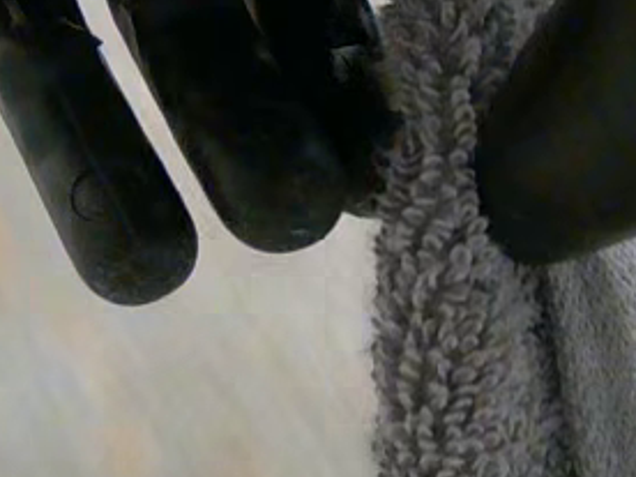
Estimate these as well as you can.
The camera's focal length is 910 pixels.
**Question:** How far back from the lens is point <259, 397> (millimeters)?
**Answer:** Approx. 545mm.

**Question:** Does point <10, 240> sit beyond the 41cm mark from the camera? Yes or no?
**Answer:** Yes.

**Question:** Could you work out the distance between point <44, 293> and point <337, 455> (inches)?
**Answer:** Approx. 8in.

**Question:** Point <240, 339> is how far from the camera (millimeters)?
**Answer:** Approx. 558mm.

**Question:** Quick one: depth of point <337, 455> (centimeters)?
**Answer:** Approx. 54cm.

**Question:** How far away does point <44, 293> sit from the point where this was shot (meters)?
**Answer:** Approx. 0.55m.

